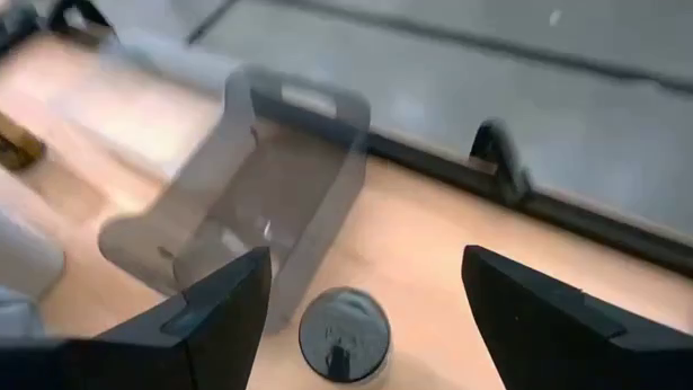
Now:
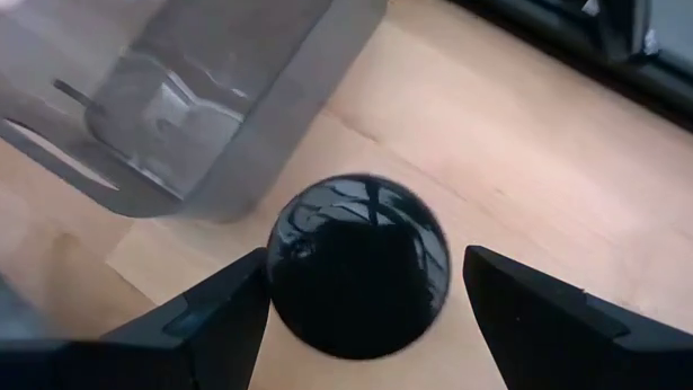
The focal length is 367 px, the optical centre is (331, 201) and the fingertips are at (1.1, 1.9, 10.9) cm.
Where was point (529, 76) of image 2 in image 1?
[466, 213]
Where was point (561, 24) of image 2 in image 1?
[478, 180]
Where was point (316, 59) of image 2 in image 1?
[326, 215]
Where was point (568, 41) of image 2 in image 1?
[485, 191]
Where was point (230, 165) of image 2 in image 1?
[273, 293]
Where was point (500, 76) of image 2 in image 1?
[448, 214]
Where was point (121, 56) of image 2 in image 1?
[198, 226]
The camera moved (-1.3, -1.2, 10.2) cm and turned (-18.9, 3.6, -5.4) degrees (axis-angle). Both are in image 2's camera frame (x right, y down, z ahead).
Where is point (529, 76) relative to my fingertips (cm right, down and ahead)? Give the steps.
In image 1: (466, 213)
Lens distortion: small
Without the rotation = (466, 213) rotated by (18.9, -3.6, 5.4) degrees = (449, 102)
Shift in x = 449 - 529 = -80 px
Pixels from centre = 449 - 331 = 118 px
Depth = (focal length * move right - pixels from centre * move ahead) / shift = (367 * (-1.3) - 118 * 10.2) / (-80) = (-477.1 - 1203.6) / (-80) = -1680.7 / (-80) = 21.0 cm
Right of the camera = (x - centre x) * depth / focal length = (529 - 331) * 21.0 / 367 = 11.3 cm
Down from the camera = (y - centre y) * depth / focal length = (76 - 201) * 21.0 / 367 = -7.2 cm
Offset = (right, down, depth) - fingertips = (11.3, -7.2, 21.0) - (1.1, 1.9, 10.9) = (10.2, -9.1, 10.1) cm
Between the fingers? no
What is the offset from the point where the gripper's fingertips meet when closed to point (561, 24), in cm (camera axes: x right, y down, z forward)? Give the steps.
In image 1: (478, 180)
Lens distortion: small
Without the rotation = (478, 180) rotated by (18.9, -3.6, 5.4) degrees = (468, 68)
Shift in x = 468 - 561 = -93 px
Pixels from centre = 468 - 331 = 137 px
Depth = (focal length * move right - pixels from centre * move ahead) / shift = (367 * (-1.3) - 137 * 10.2) / (-93) = (-477.1 - 1397.4) / (-93) = -1874.5 / (-93) = 20.2 cm
Right of the camera ≈ 12.8 cm
Down from the camera ≈ -9.9 cm
Offset = (right, down, depth) - fingertips = (12.8, -9.9, 20.2) - (1.1, 1.9, 10.9) = (11.7, -11.8, 9.3) cm
Between the fingers? no
